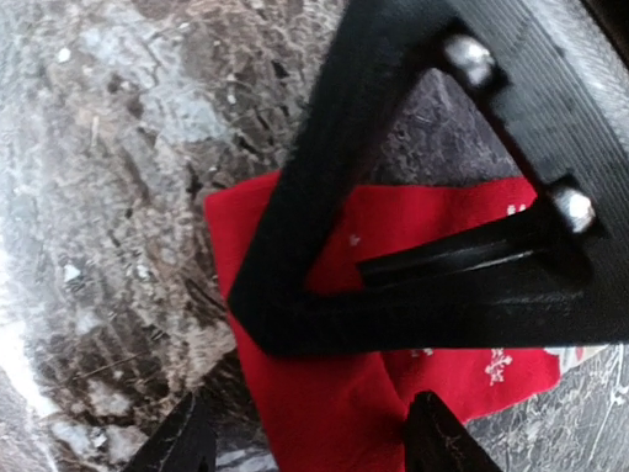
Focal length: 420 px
Operator: Report the depth value at point column 310, row 63.
Robot: About 99 mm
Operator: How far from point column 159, row 242 is the red sock at column 350, row 431?
Robot: About 61 mm
Operator: Tell me the distance between point column 308, row 457 and point column 49, row 126.
Robot: About 93 mm
